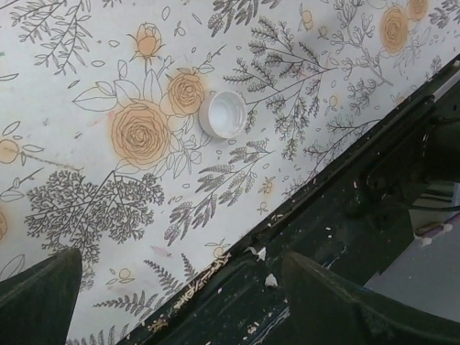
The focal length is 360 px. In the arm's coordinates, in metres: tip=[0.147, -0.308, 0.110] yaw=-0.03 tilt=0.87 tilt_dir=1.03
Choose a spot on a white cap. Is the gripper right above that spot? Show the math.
White cap: pixel (222, 114)
Where the gripper would land: (111, 226)
Error right in the image ≈ 0.074 m
Error up in the image ≈ 0.072 m
Image right, in the arm's axes = (cos(yaw), sin(yaw)) = (cos(-0.03), sin(-0.03)) = (1.000, -0.030)
Image up, in the arm's axes = (-sin(yaw), cos(yaw)) = (0.030, 1.000)
Move = error right · image right + error up · image up = 0.074 · (1.000, -0.030) + 0.072 · (0.030, 1.000) = (0.076, 0.070) m
Target = tip + move = (0.147, -0.308) + (0.076, 0.070) = (0.223, -0.238) m
Distance to move = √(0.076² + 0.070²) = 0.103 m
Lined up (within 0.02 m)? 0.103 ≥ 0.02, so no
